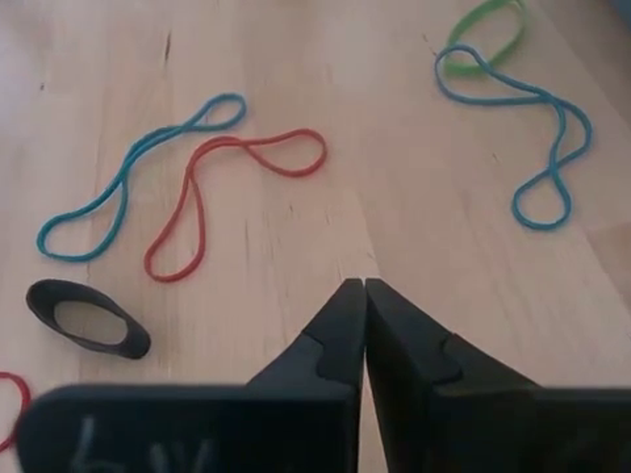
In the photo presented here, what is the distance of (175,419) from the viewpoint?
0.034 meters

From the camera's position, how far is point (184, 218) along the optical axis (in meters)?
0.223

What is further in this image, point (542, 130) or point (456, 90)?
point (456, 90)

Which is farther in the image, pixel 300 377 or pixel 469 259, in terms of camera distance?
pixel 469 259

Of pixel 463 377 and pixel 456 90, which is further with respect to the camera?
pixel 456 90

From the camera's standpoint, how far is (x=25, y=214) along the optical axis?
9.42 inches

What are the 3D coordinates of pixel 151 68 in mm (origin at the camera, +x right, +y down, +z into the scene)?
(-110, -113, 288)

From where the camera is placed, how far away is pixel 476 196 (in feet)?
0.676

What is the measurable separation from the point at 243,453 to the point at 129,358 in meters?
0.176

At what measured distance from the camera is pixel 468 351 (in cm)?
6.9

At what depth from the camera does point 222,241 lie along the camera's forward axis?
21.3cm

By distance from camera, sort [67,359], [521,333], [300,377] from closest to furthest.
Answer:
[300,377]
[521,333]
[67,359]

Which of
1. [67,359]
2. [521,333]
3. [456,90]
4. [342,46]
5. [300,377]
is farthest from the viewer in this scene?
[342,46]

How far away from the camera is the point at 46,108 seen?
282 millimetres

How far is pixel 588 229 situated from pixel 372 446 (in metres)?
0.135

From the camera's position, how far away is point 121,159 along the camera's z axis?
0.250 meters

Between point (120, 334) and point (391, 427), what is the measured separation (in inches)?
6.02

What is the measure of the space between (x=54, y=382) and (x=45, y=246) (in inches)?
2.99

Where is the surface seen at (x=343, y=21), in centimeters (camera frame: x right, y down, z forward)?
(1.9, -14.5, 28.6)

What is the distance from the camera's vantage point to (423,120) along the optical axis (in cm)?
23.4

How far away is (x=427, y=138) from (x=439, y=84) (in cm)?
4.2

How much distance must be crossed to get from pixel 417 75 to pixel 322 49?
65mm

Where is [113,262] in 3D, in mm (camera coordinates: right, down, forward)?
(-102, 13, 216)
